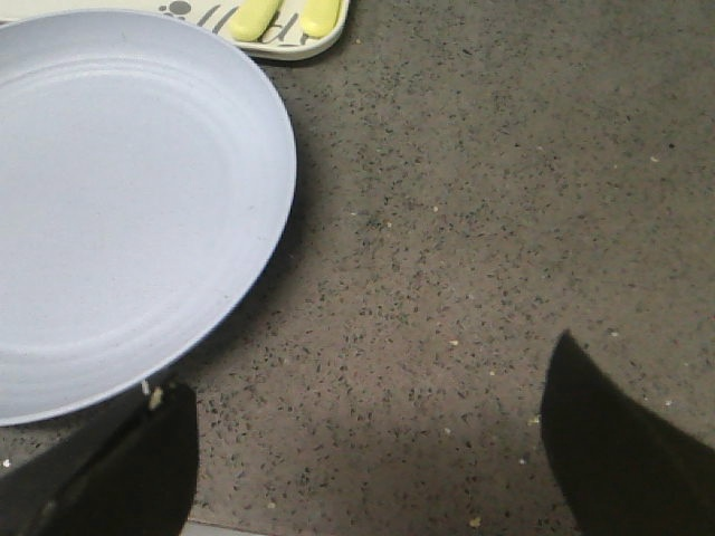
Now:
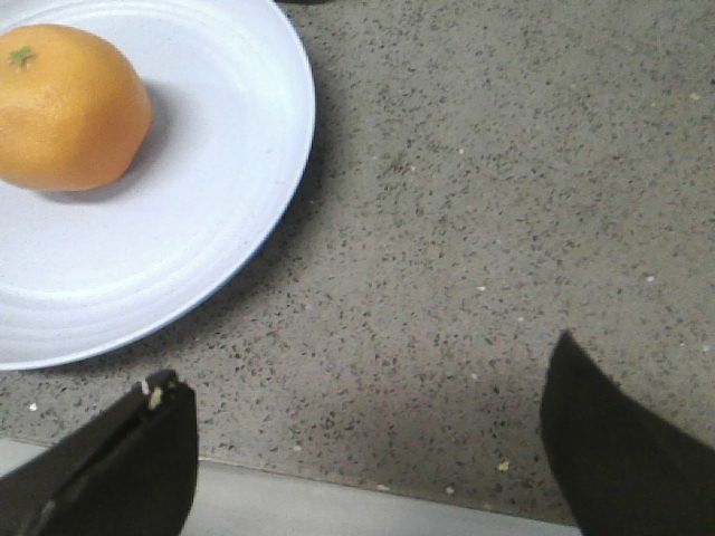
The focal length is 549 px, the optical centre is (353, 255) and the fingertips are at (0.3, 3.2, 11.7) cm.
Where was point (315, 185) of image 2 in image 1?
[296, 240]
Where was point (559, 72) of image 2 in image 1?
[527, 134]
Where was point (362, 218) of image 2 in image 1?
[340, 272]
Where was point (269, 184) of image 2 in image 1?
[251, 239]
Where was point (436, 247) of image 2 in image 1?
[411, 301]
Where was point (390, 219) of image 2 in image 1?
[367, 274]
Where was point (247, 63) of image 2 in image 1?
[232, 123]
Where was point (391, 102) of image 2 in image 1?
[369, 161]
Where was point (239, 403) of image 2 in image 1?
[214, 459]
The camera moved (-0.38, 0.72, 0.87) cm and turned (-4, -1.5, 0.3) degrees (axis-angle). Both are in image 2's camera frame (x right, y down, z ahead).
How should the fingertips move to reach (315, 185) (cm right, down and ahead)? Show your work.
Match in image 1: (296, 240)
Lens distortion: small
Corrected for the turn = (296, 240) rotated by (4, 1.5, -0.3) degrees = (310, 202)
Disparity in y = 202 - 185 = 17 px
Pixels from centre = 202 - 255 = -53 px
Depth = (focal length × move down - pixels from centre × move ahead) / disparity = (549 × 0.72 - (-53) × 0.87) / 17 = (395.28 - (-46.11)) / 17 = 441.39 / 17 = 26.0 cm
Right of the camera = (x - centre x) × depth / focal length = (315 - 353) × 26.0 / 549 = -1.8 cm
Down from the camera = (y - centre y) × depth / focal length = (185 - 255) × 26.0 / 549 = -3.3 cm
Offset = (right, down, depth) - fingertips = (-1.8, -3.3, 26.0) - (0.3, 3.2, 11.7) = (-2.1, -6.5, 14.3) cm
Between the fingers? no
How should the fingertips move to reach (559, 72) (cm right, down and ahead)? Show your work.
Match in image 1: (527, 134)
Lens distortion: small
Corrected for the turn = (527, 134) rotated by (4, 1.5, -0.3) degrees = (546, 91)
Disparity in y = 91 - 72 = 19 px
Pixels from centre = 91 - 255 = -164 px
Depth = (focal length × move down - pixels from centre × move ahead) / disparity = (549 × 0.72 - (-164) × 0.87) / 19 = (395.28 - (-142.68)) / 19 = 537.96 / 19 = 28.3 cm
Right of the camera = (x - centre x) × depth / focal length = (559 - 353) × 28.3 / 549 = 10.6 cm
Down from the camera = (y - centre y) × depth / focal length = (72 - 255) × 28.3 / 549 = -9.4 cm
Offset = (right, down, depth) - fingertips = (10.6, -9.4, 28.3) - (0.3, 3.2, 11.7) = (10.3, -12.6, 16.6) cm
Between the fingers? no
